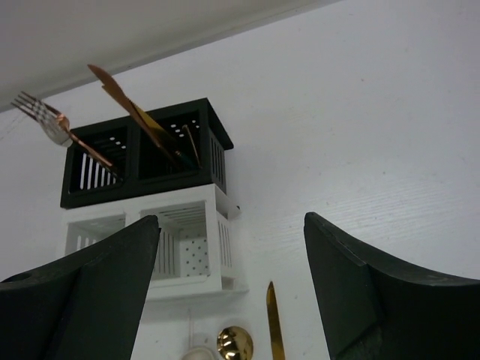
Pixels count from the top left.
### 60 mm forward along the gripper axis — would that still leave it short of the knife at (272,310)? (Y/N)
N.

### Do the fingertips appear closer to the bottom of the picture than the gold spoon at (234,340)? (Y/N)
N.

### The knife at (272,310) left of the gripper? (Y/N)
N.

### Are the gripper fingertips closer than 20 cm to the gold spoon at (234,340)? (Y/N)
N.

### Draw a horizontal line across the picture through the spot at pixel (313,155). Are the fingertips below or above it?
Below.

